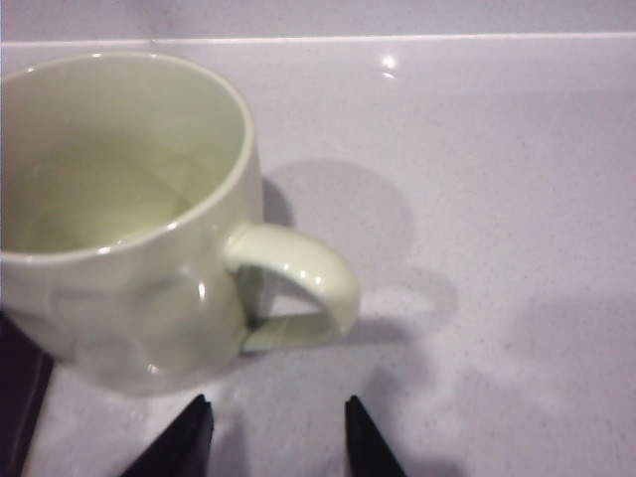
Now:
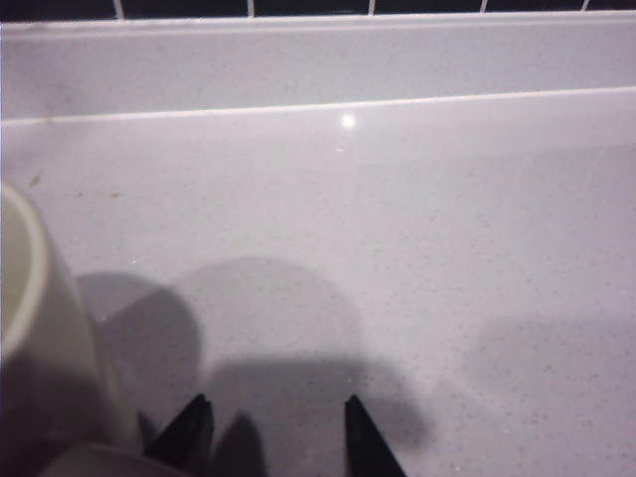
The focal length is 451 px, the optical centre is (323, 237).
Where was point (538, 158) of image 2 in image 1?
[575, 92]
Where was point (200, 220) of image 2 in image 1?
[286, 129]
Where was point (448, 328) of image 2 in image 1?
[485, 218]
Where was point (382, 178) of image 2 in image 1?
[436, 103]
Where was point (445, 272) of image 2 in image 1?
[486, 179]
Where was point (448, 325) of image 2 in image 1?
[485, 216]
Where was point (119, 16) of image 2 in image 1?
out of view
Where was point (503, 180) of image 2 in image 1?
[542, 109]
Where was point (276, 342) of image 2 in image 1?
[352, 219]
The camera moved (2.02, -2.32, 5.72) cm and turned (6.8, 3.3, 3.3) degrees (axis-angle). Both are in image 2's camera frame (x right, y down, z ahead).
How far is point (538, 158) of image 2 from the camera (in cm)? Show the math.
Match in image 1: (575, 92)
Lens distortion: small
With the camera's turn undone = (575, 92) rotated by (-6.8, -3.3, -3.3) degrees = (528, 140)
Parallax in y = 140 - 158 = -18 px
Pixels from centre = 140 - 237 = -97 px
Depth = (focal length × move down - pixels from centre × move ahead) / parallax = (451 × (-2.32) - (-97) × 5.72) / (-18) = (-1046.32 - (-554.84)) / (-18) = -491.48 / (-18) = 27.3 cm
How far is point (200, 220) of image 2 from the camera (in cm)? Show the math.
Match in image 1: (286, 129)
Lens distortion: small
With the camera's turn undone = (286, 129) rotated by (-6.8, -3.3, -3.3) degrees = (256, 187)
Parallax in x = 256 - 200 = 56 px
Pixels from centre = 256 - 323 = -67 px
Depth = (focal length × move right - pixels from centre × move ahead) / parallax = (451 × 2.02 - (-67) × 5.72) / 56 = (911.02 - (-383.24)) / 56 = 1294.26 / 56 = 23.1 cm
